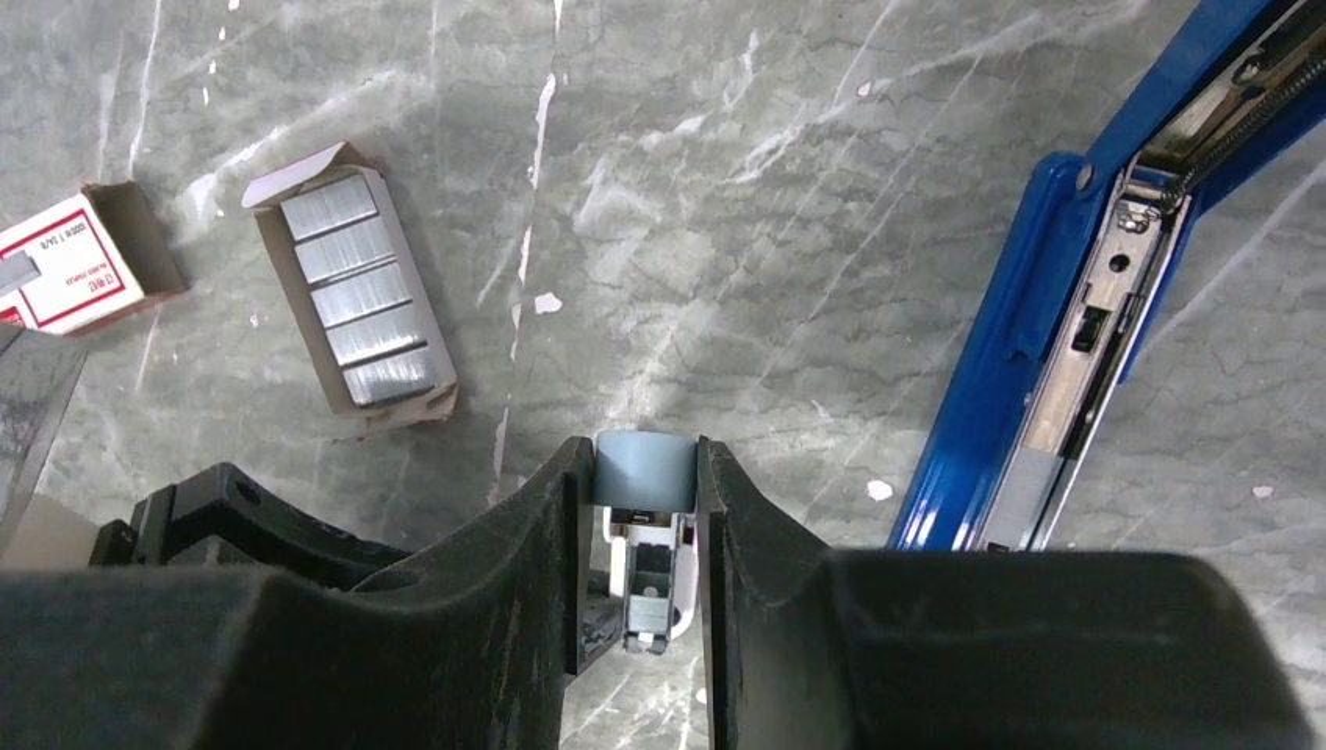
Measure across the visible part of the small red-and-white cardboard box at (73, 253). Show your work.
True span ≈ 3.9 cm
Opposite edges: (53, 206), (104, 325)
Apparent span = √((104 − 53)² + (325 − 206)²) = 129 px
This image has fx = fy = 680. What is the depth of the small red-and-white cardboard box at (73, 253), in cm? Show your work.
Depth = focal length × true span / apparent span = 680 × 3.9 / 129 = 20.6 cm
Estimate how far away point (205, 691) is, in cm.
3.1
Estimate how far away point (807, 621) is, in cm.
4.3
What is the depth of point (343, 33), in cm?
19.5
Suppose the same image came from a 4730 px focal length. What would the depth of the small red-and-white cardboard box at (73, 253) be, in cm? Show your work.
Depth = focal length × true span / apparent span = 4730 × 3.9 / 129 = 143.0 cm
